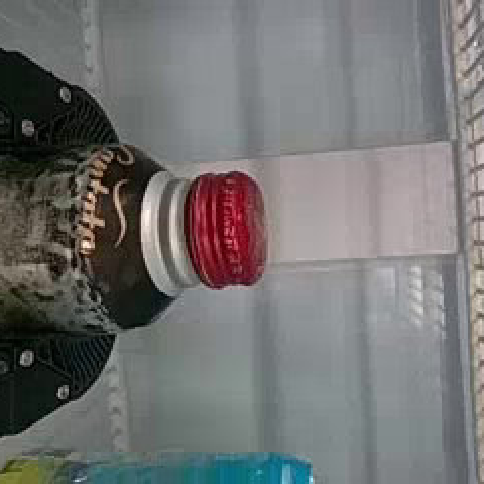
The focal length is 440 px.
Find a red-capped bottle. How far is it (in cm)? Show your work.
Location: (61, 245)
Edge pixels: (81, 150), (81, 331)
Span in the image = 331 − 150 = 181 px
Physical span ≈ 5.9 cm
Depth = focal length × physical span / span in the image = 440 × 5.9 / 181 = 14.3 cm
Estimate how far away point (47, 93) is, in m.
0.139
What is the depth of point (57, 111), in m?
0.144
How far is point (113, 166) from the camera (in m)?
0.140
